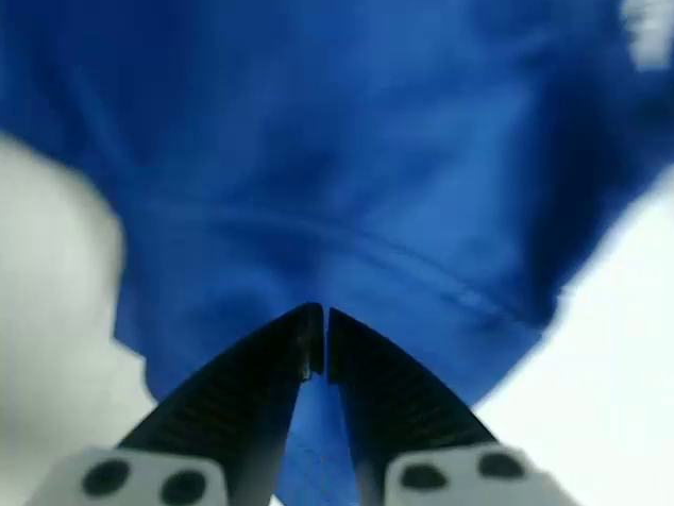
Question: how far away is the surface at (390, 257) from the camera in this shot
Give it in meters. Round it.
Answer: The surface at (390, 257) sits about 0.16 meters away.

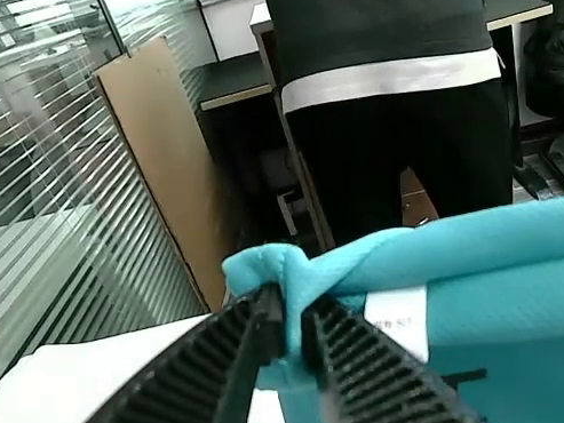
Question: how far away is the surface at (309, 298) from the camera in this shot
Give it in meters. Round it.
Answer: The surface at (309, 298) sits about 0.13 meters away.

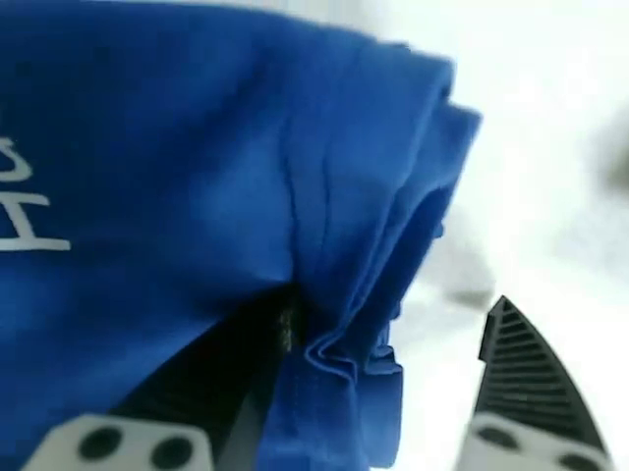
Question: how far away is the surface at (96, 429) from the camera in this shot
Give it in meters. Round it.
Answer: The surface at (96, 429) sits about 0.07 meters away.

